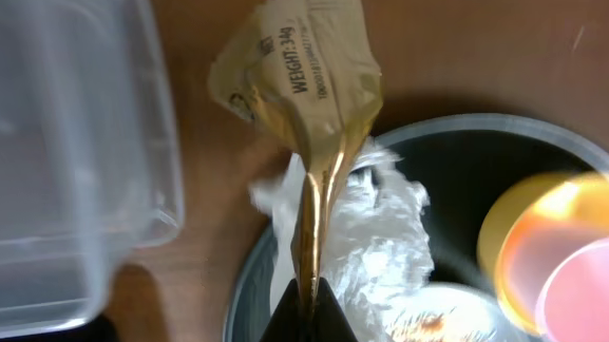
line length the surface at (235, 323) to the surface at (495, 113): 10.0in
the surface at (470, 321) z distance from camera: 11.0in
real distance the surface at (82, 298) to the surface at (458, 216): 9.8in
